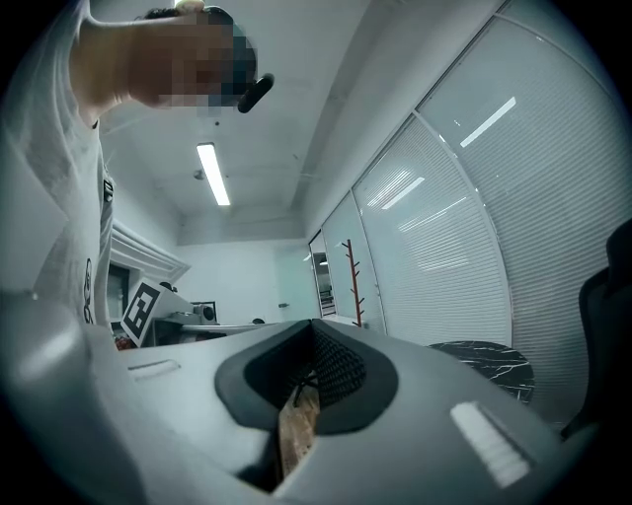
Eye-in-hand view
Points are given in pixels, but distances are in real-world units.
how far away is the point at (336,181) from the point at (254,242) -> That's roughly 2.22 m.
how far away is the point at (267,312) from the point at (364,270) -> That's roughly 2.27 m.
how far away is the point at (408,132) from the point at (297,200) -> That's roughly 2.94 m.
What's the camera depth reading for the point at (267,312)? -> 2.88 m, roughly.
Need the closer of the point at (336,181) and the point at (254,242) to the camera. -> The point at (336,181) sits closer.
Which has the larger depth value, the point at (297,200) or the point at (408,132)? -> The point at (297,200) is deeper.
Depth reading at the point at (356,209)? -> Its depth is about 1.69 m.
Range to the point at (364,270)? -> 1.64 m, roughly.
